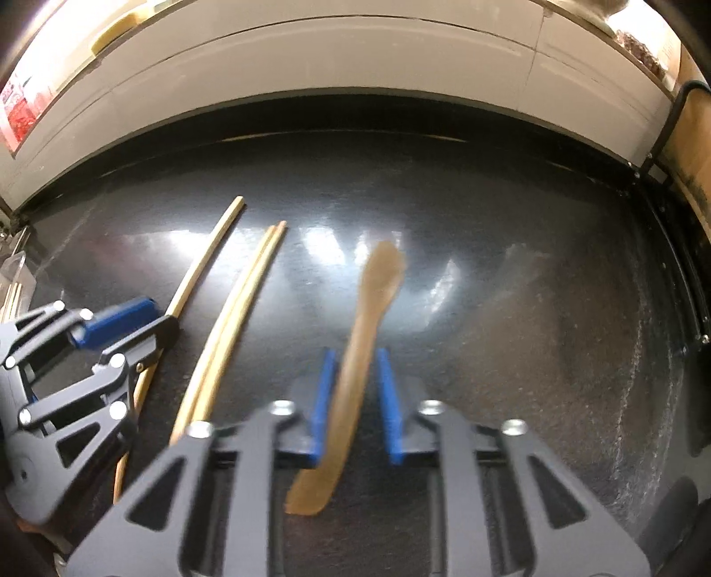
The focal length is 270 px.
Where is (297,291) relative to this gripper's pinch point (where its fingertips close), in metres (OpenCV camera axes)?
(-0.035, -0.036, 0.020)

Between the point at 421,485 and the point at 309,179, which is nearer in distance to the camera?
the point at 421,485

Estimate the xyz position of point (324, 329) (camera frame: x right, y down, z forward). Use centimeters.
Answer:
(-1.7, 2.0, 13.9)

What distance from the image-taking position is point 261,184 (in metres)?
0.192

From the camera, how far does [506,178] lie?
0.198 meters

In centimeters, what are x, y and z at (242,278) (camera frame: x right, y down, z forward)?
(-6.8, -0.7, 15.1)

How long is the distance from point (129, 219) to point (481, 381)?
31.3 centimetres

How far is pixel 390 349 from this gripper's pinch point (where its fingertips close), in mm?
18

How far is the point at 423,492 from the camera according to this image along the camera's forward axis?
100mm

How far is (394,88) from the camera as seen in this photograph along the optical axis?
0.196 m

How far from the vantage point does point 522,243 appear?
165 mm

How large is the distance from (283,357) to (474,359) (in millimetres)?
99

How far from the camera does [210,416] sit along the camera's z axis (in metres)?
0.116

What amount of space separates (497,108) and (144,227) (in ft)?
1.121

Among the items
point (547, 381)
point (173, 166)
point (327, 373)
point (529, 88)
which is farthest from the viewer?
point (173, 166)

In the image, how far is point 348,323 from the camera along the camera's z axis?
0.461ft

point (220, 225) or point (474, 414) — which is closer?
point (474, 414)

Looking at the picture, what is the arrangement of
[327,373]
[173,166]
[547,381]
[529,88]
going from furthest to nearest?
[173,166], [529,88], [547,381], [327,373]

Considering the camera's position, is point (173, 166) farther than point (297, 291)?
Yes

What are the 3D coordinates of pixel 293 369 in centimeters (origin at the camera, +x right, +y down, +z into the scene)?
(-3.2, 3.9, 12.9)

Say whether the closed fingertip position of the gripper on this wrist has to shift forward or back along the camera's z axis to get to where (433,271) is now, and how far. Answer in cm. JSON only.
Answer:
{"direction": "forward", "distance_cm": 2.5}

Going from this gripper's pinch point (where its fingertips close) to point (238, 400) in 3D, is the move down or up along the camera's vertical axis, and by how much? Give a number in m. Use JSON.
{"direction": "down", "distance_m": 0.019}

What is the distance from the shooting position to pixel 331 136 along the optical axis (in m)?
0.222

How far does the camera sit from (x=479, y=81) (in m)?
0.174

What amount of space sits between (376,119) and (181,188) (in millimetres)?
191

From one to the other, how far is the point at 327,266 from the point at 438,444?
11.5cm

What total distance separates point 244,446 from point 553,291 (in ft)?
0.615
